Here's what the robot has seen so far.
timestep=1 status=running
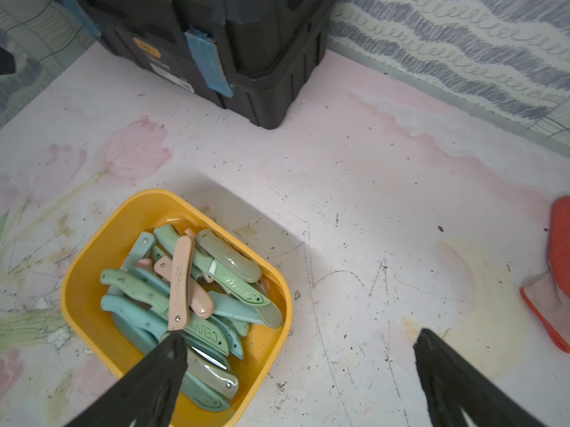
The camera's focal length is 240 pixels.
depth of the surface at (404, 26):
361 millimeters
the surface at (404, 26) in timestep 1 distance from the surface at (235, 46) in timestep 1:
280 millimeters
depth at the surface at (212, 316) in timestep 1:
291 millimeters
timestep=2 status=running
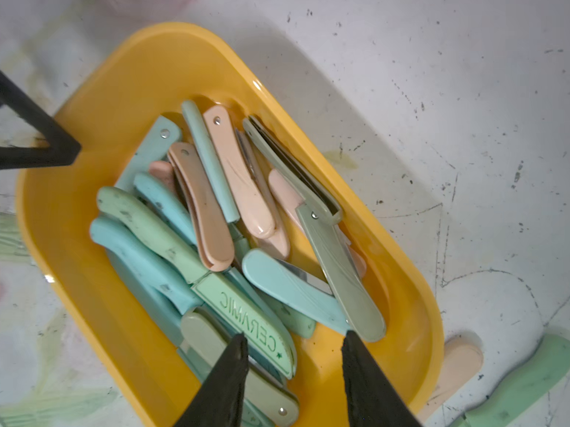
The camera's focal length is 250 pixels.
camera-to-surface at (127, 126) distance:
181 millimeters
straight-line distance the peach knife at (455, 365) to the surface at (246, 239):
168 millimeters
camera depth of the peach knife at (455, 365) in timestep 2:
169 millimeters
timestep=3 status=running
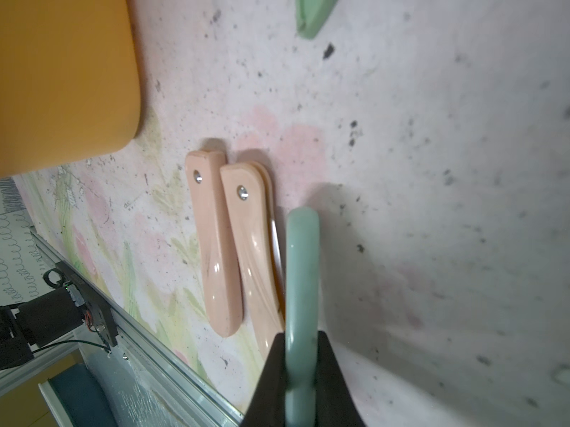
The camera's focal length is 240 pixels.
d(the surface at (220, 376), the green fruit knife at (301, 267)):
160 millimeters
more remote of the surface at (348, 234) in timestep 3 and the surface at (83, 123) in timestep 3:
the surface at (83, 123) in timestep 3
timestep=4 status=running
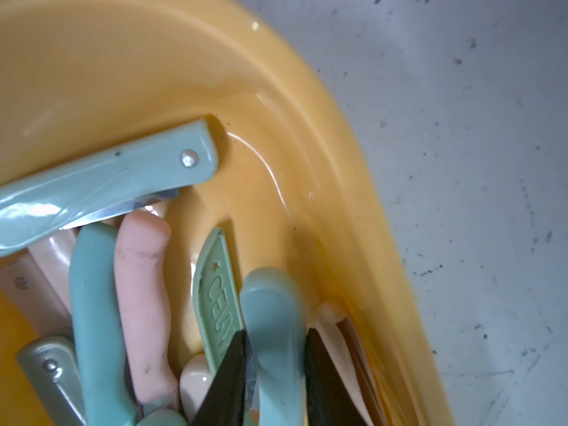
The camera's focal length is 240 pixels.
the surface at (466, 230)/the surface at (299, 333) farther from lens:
the surface at (466, 230)
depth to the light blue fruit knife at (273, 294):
81 millimeters
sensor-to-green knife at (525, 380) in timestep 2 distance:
164 millimeters
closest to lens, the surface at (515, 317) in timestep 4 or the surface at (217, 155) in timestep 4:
the surface at (217, 155) in timestep 4
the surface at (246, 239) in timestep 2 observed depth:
190 millimeters
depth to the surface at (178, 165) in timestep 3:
133 millimeters
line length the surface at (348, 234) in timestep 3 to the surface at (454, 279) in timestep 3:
33 millimeters
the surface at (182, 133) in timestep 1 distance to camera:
404 millimeters
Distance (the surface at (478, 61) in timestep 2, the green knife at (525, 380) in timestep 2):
210 millimeters
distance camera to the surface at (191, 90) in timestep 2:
186 millimeters
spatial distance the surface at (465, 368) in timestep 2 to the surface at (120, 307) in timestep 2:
237 millimeters
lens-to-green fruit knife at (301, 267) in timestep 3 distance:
77 millimeters
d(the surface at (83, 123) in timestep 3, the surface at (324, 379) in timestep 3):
139 millimeters
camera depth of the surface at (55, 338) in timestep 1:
326 millimeters
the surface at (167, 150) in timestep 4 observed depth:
89 millimeters
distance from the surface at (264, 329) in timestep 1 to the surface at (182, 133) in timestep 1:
313 millimeters
